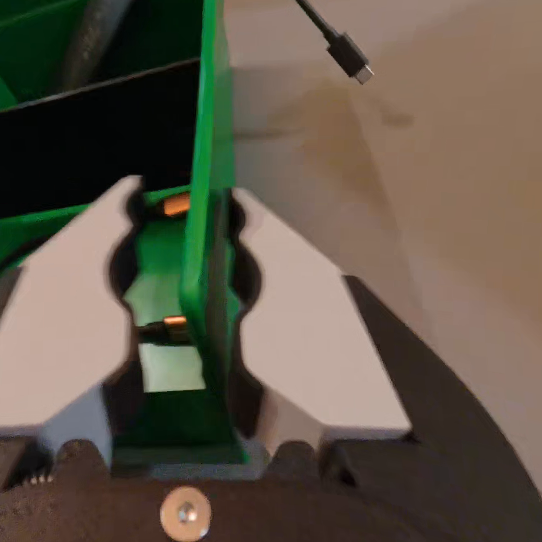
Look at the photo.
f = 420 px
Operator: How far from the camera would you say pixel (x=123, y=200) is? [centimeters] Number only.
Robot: 11.3
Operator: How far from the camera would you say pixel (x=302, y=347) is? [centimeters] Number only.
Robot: 8.1
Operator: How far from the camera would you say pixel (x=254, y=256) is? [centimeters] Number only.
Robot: 10.2
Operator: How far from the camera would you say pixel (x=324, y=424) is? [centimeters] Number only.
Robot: 6.9
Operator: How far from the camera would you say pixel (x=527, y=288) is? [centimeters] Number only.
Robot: 18.8
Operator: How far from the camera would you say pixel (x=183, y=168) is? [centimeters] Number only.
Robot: 21.9
